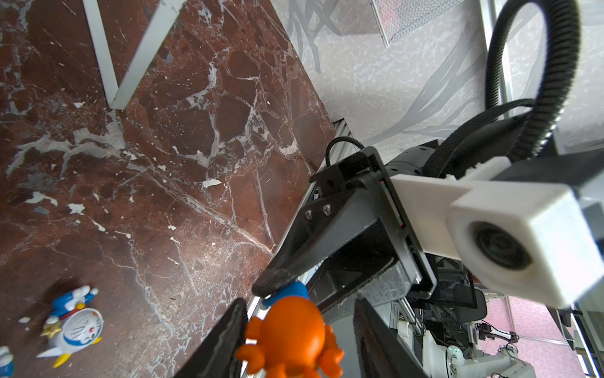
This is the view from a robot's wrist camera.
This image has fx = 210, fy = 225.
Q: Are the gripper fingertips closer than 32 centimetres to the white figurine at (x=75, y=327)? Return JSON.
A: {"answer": true}
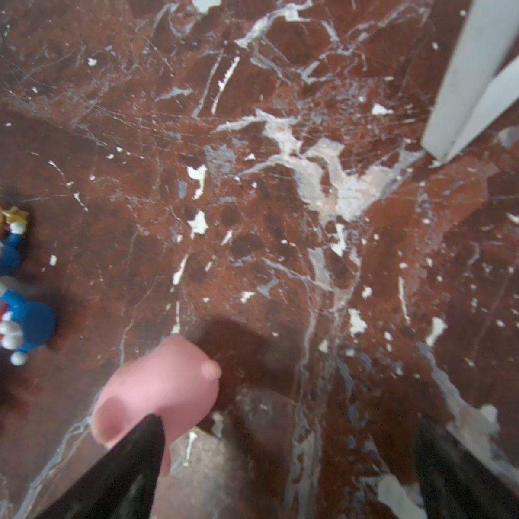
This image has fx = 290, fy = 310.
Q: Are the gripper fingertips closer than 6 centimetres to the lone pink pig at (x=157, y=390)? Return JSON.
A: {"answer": true}
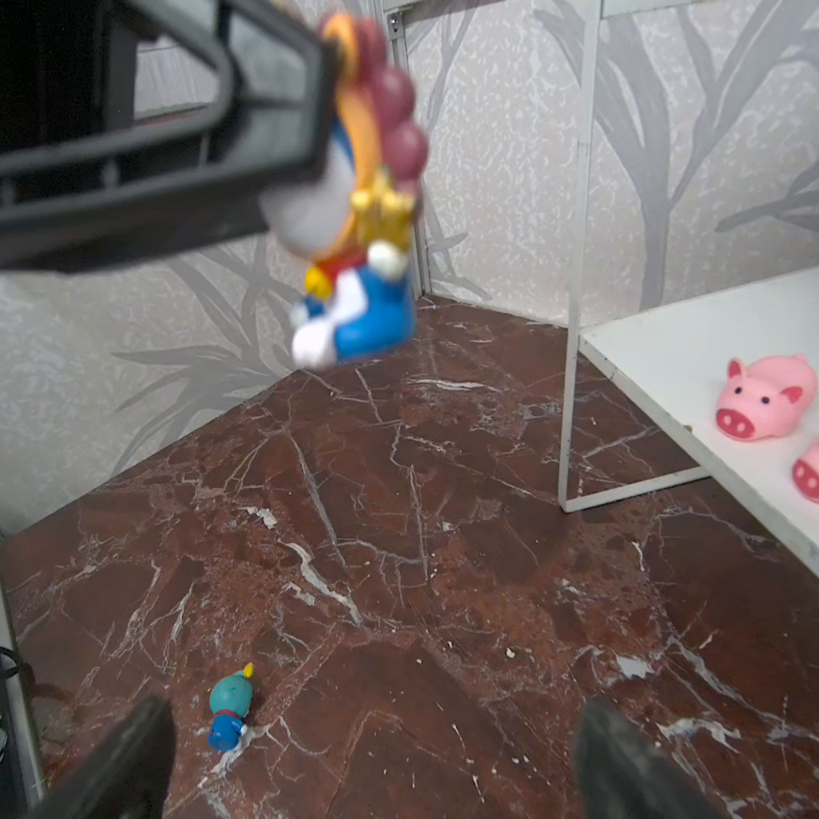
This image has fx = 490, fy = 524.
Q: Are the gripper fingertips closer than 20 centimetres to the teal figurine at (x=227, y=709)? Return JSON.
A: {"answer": false}
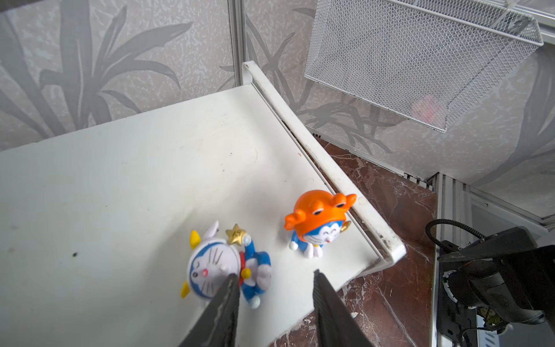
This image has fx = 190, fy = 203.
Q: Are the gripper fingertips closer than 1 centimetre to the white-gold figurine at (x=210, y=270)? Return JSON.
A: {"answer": false}
